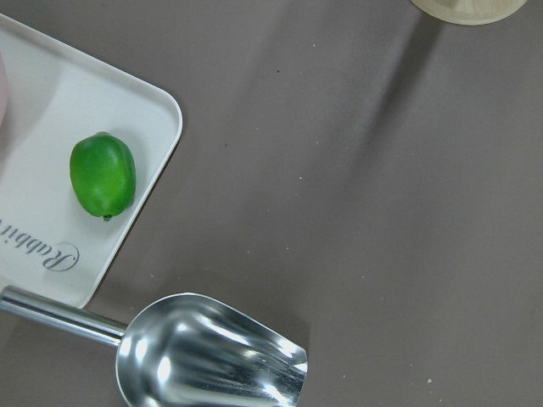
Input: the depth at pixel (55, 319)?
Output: approximately 28.9 cm
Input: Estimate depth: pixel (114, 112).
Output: approximately 36.1 cm
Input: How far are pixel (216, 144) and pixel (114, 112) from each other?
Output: approximately 9.9 cm
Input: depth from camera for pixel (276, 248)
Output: approximately 34.4 cm
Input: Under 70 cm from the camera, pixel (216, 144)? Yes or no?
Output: yes
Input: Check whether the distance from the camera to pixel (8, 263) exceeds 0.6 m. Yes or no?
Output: no
